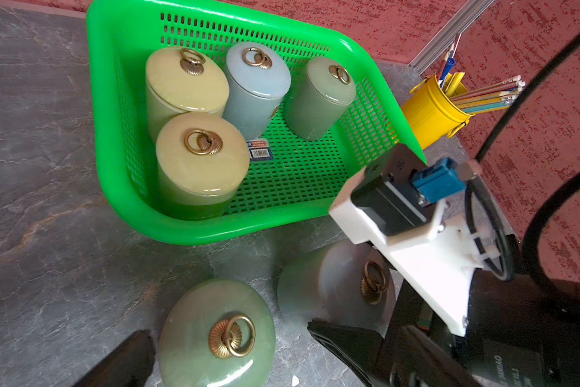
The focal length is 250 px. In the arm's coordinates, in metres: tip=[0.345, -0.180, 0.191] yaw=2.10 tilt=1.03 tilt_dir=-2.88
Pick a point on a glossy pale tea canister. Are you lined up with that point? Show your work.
Glossy pale tea canister: at (327, 281)
Going straight down, the gripper lands at: (223, 343)
Gap right in the image ≈ 0.077 m
Gap up in the image ≈ 0.040 m
Image right, in the arm's axes = (cos(yaw), sin(yaw)) = (cos(2.10), sin(2.10)) = (-0.505, 0.863)
Image up, in the arm's axes = (-sin(yaw), cos(yaw)) = (-0.863, -0.505)
Move = gap right · image right + gap up · image up = 0.077 · (-0.505, 0.863) + 0.040 · (-0.863, -0.505) = (-0.073, 0.046) m
Target = tip + move = (0.345, -0.180) + (-0.073, 0.046) = (0.272, -0.134) m
Distance to move = √((-0.073)² + 0.046²) = 0.086 m
Lined up (within 0.02 m)? 0.086 ≥ 0.02, so no
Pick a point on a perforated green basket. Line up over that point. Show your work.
Perforated green basket: at (189, 234)
Going straight down, the gripper lands at: (223, 343)
Gap right in the image ≈ -0.031 m
Gap up in the image ≈ 0.064 m
Image right, in the arm's axes = (cos(yaw), sin(yaw)) = (cos(2.10), sin(2.10)) = (-0.505, 0.863)
Image up, in the arm's axes = (-sin(yaw), cos(yaw)) = (-0.863, -0.505)
Move = gap right · image right + gap up · image up = -0.031 · (-0.505, 0.863) + 0.064 · (-0.863, -0.505) = (-0.040, -0.059) m
Target = tip + move = (0.345, -0.180) + (-0.040, -0.059) = (0.305, -0.239) m
Distance to move = √((-0.040)² + (-0.059)²) = 0.071 m
Already lined up (within 0.02 m)? 0.071 ≥ 0.02, so no
